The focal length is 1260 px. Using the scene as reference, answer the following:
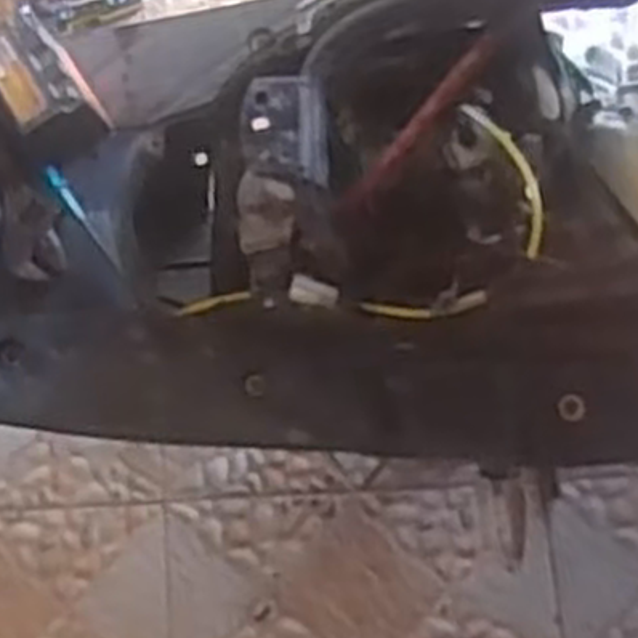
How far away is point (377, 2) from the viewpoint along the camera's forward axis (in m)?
0.942

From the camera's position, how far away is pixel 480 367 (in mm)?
934

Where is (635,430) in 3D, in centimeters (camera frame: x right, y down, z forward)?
(23.0, 7.9, 96.7)

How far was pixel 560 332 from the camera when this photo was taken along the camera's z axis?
92.4cm

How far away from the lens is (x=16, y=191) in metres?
1.150

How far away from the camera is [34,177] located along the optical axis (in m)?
1.151

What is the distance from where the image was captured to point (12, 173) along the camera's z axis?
1.152m

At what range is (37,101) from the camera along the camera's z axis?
1076mm

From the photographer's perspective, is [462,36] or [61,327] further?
[61,327]

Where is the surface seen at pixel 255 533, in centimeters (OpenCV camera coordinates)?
(-6.8, 22.3, 135.2)

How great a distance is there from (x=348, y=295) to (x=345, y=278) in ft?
0.045

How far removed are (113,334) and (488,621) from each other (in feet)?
1.638

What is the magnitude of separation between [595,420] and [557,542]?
445 millimetres

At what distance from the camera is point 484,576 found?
135.2cm

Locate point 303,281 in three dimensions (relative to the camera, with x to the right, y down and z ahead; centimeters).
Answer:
(-1.1, -2.8, 91.2)

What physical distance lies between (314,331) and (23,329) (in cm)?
31.1

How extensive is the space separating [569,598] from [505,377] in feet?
1.674

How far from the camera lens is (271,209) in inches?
39.45

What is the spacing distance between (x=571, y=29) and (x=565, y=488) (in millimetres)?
540
